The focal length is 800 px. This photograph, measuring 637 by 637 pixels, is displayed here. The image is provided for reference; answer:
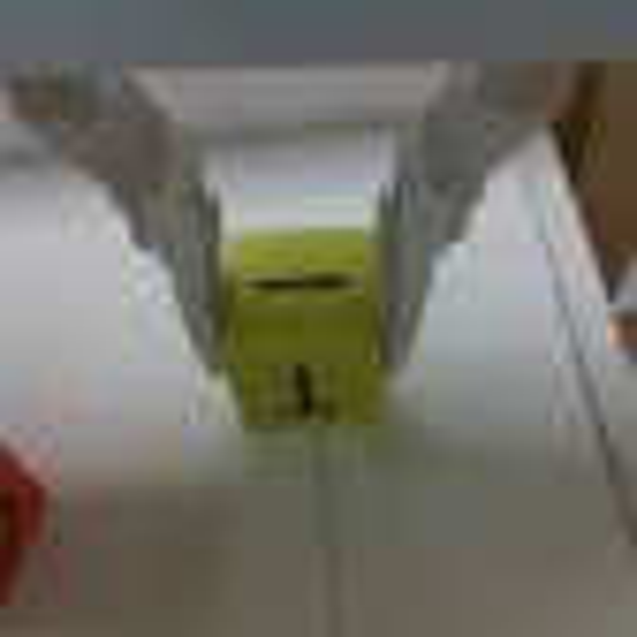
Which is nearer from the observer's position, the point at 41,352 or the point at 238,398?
the point at 238,398

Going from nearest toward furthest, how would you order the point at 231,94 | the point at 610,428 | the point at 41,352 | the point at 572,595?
the point at 572,595 < the point at 610,428 < the point at 41,352 < the point at 231,94

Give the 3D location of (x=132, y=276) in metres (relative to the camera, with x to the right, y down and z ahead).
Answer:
(-0.060, -0.013, 0.249)

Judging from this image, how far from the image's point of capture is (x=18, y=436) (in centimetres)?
22.1

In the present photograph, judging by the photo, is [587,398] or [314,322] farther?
[587,398]

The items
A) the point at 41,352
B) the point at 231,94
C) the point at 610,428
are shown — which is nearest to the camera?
the point at 610,428

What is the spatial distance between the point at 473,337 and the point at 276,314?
6.7 centimetres

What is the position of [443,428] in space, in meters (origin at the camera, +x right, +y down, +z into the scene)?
(0.032, 0.029, 0.215)

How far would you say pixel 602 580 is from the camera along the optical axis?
0.191m

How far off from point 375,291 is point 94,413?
0.291 feet

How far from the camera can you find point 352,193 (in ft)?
0.859

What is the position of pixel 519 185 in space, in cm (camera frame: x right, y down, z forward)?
(6.3, -4.3, 25.9)

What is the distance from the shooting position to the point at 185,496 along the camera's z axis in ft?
0.684

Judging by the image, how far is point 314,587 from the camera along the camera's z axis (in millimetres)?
194

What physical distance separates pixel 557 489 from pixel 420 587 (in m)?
0.043

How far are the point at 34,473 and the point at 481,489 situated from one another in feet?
0.387

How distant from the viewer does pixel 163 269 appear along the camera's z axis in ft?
0.819

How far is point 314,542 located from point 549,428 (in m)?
0.069

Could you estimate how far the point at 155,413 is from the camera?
22.2cm

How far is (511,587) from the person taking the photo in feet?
0.628

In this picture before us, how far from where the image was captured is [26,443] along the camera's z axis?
0.720ft

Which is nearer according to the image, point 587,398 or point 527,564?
point 527,564

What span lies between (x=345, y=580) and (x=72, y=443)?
8.3cm
